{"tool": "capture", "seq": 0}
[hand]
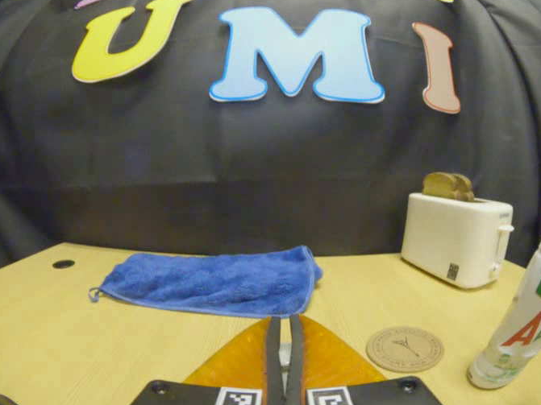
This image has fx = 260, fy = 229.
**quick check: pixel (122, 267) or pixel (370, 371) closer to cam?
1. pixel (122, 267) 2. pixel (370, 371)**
2. pixel (370, 371)

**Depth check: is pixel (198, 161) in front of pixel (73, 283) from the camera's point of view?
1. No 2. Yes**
1. No

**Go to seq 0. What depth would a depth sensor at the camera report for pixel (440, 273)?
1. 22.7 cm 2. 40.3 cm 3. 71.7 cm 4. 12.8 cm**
2. 40.3 cm

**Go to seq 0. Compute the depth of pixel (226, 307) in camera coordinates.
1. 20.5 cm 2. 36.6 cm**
2. 36.6 cm

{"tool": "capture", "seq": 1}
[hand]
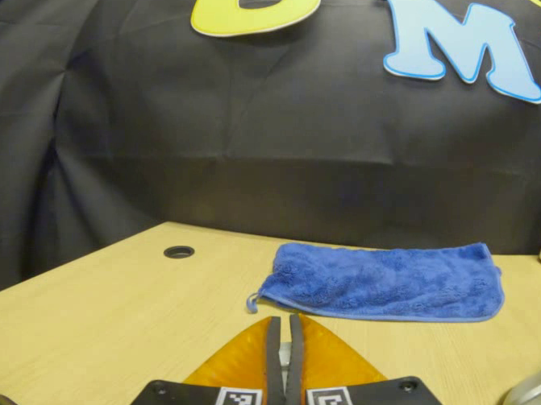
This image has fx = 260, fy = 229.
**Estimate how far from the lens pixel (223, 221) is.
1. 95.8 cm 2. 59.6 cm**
2. 59.6 cm

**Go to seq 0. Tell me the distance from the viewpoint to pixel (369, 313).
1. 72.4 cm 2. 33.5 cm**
2. 33.5 cm

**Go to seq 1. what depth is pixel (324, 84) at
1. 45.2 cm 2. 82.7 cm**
1. 45.2 cm

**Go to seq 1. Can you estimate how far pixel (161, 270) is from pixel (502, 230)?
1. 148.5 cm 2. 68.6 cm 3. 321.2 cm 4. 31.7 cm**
2. 68.6 cm

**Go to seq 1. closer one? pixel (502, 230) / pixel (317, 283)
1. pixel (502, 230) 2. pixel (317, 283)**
2. pixel (317, 283)

